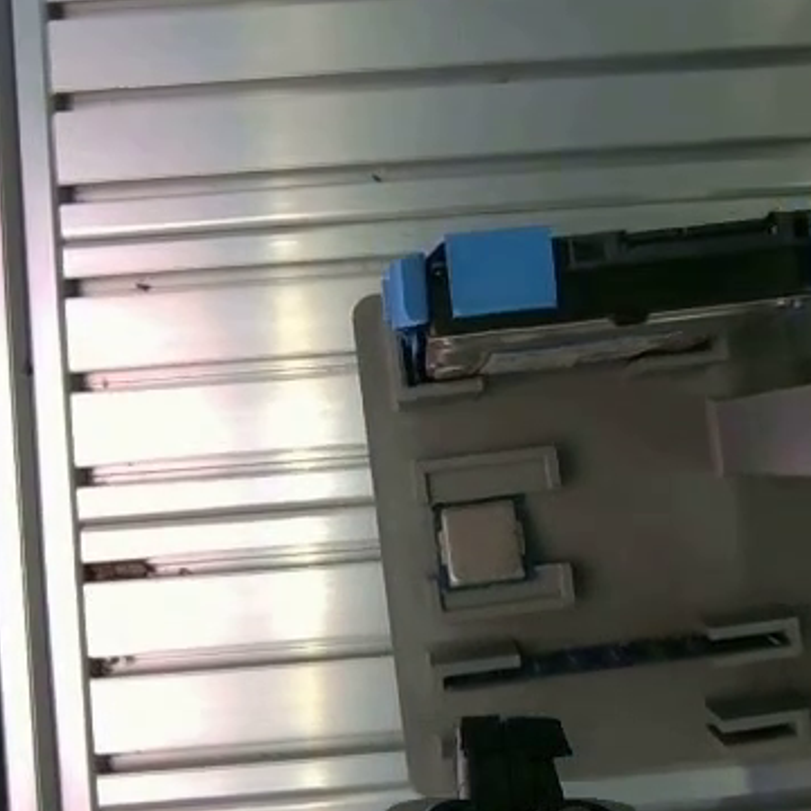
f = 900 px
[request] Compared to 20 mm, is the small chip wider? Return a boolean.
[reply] true
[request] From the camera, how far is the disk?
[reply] About 223 mm from the camera.
